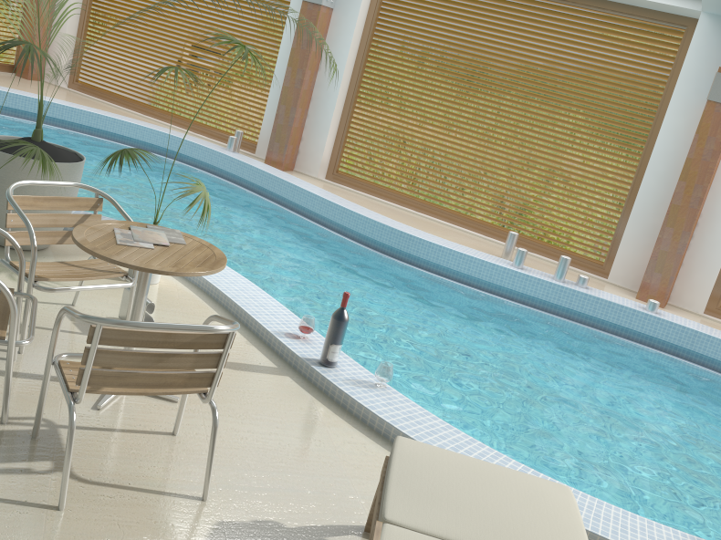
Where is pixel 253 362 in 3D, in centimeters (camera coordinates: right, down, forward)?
(-60, 52, 454)

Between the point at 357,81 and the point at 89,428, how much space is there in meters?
7.93

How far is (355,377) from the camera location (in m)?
4.52

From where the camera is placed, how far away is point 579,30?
31.1ft

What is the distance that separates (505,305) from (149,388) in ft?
18.5

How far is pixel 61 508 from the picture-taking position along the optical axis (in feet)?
9.41

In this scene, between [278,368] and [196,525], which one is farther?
[278,368]

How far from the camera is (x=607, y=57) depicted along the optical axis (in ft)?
30.9

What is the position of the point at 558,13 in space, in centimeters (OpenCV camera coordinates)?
(235, -305, 957)

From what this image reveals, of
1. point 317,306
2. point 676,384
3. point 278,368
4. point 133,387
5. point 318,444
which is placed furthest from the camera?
point 676,384

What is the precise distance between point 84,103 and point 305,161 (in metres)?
3.65

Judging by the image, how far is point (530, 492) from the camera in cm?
298

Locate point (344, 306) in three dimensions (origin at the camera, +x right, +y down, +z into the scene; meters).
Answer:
(-0.09, 0.20, 4.48)

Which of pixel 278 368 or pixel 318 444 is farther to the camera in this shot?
pixel 278 368

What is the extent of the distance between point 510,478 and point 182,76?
3.50 meters

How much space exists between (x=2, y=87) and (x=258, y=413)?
8765mm

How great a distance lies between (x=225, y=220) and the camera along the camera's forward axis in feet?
27.9

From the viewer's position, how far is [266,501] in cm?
328

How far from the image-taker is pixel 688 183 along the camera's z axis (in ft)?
27.7

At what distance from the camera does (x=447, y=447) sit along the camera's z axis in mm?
3987

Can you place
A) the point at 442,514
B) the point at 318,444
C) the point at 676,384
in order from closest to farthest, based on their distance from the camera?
the point at 442,514 < the point at 318,444 < the point at 676,384

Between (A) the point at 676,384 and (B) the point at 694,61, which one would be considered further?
(B) the point at 694,61

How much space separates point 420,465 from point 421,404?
2313mm
